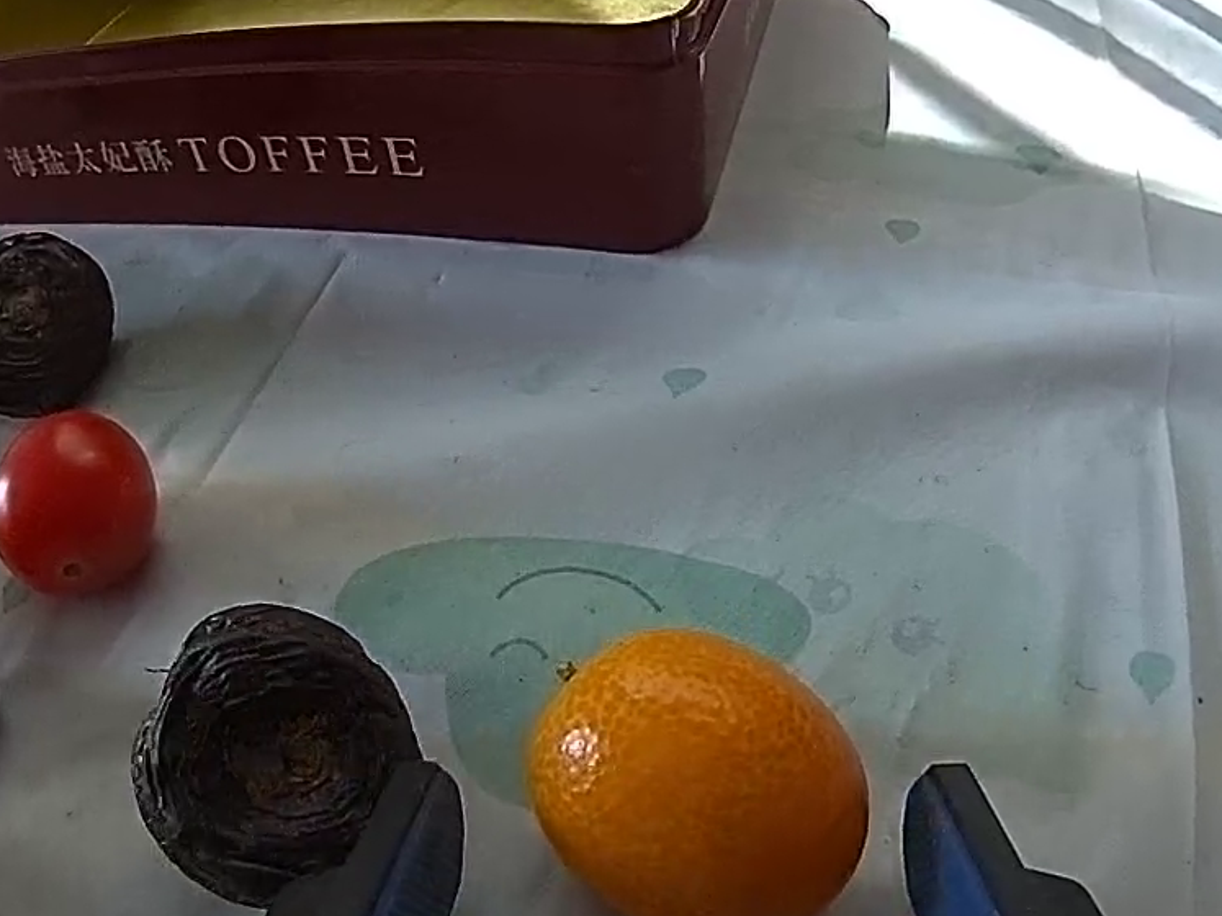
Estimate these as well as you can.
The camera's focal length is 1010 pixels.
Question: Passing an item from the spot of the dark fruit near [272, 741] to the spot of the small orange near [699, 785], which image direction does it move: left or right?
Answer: right

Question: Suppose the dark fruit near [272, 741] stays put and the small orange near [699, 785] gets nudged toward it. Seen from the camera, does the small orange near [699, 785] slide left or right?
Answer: left

